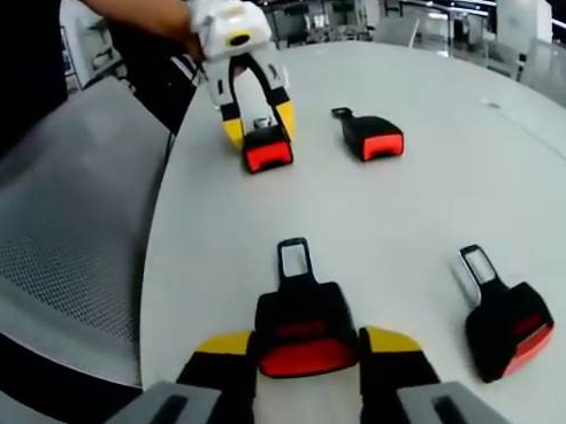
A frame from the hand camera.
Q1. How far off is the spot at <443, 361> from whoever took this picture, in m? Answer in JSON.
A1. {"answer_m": 0.090}

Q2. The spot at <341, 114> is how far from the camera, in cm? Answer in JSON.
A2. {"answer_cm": 31.9}

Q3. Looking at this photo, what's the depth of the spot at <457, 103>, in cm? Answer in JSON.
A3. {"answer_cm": 32.5}

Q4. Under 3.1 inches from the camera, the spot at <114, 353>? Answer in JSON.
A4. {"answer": false}

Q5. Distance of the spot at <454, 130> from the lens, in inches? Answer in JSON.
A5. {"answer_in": 10.2}

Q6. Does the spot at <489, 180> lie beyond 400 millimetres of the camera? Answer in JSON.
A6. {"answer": false}

